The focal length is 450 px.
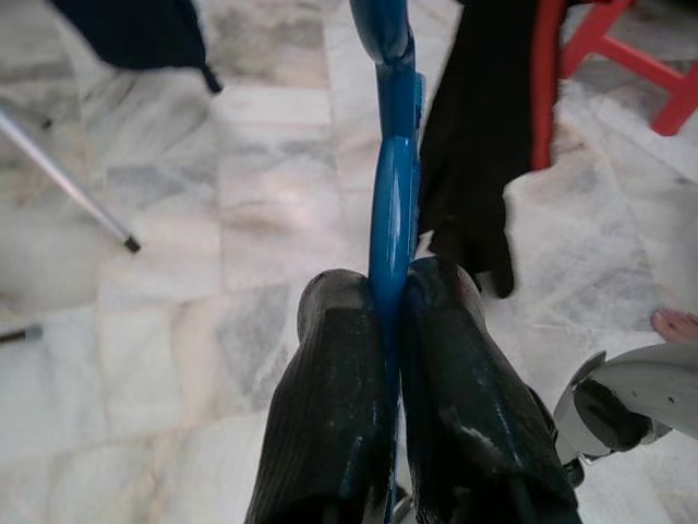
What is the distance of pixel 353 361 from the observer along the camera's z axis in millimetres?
66

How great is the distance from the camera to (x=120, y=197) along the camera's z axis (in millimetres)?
1041

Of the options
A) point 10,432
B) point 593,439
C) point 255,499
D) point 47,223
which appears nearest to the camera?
point 255,499

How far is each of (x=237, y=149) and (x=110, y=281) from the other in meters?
0.421

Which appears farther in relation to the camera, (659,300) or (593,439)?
(659,300)

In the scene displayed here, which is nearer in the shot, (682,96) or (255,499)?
(255,499)

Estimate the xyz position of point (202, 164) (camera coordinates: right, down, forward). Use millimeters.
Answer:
(-373, -234, 1074)

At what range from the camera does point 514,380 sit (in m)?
0.068

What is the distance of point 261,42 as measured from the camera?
1.220m

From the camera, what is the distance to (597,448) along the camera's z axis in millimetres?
401

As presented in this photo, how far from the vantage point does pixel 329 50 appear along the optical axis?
47.44 inches

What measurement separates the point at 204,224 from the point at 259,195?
5.53 inches

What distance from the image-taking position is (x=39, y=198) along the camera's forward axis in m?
1.042

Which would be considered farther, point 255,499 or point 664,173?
point 664,173

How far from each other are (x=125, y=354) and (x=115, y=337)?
1.75 inches

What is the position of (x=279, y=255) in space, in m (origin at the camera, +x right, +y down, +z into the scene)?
(-0.169, -0.011, 0.987)

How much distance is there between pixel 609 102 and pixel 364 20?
1.314 meters

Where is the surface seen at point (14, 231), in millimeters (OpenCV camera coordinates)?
(-784, -66, 1009)

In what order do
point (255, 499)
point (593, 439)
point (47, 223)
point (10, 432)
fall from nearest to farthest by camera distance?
1. point (255, 499)
2. point (593, 439)
3. point (10, 432)
4. point (47, 223)

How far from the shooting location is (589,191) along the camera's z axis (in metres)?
1.056

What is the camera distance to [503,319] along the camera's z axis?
94.7 cm

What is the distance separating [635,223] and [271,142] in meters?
0.884

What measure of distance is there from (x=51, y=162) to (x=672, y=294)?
1.307 m
